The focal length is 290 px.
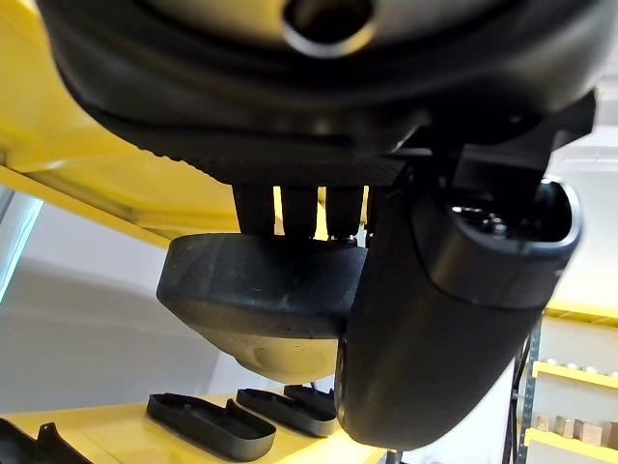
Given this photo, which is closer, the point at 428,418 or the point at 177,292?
the point at 428,418

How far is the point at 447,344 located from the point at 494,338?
1.1 cm

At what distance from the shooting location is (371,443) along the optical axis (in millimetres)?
106

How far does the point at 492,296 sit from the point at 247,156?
6.1 cm

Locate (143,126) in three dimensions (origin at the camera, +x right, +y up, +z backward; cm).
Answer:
(-3.7, 2.5, -6.1)

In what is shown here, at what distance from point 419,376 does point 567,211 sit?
5.3cm

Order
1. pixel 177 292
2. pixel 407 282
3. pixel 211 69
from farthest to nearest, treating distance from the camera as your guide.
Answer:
pixel 177 292, pixel 407 282, pixel 211 69

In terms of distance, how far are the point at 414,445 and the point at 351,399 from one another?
0.029m

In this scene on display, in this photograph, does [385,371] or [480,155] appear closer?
[480,155]

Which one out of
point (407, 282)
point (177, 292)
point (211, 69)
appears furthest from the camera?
point (177, 292)

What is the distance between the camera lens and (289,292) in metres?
0.106

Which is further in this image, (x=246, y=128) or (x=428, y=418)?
(x=428, y=418)

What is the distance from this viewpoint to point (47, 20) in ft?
0.157

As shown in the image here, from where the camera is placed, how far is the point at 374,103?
5.1cm

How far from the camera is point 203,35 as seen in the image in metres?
0.048

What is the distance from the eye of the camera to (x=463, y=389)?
79 mm

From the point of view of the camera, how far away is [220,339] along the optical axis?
4.93 inches

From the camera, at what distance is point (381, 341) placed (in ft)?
0.270

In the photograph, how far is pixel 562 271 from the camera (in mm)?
61

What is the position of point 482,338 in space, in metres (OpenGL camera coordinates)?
(0.038, -0.022, -0.069)

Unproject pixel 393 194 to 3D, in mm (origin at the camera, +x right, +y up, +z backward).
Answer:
(18, 12, -73)

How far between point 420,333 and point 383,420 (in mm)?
41

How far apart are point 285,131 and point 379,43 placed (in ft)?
0.070
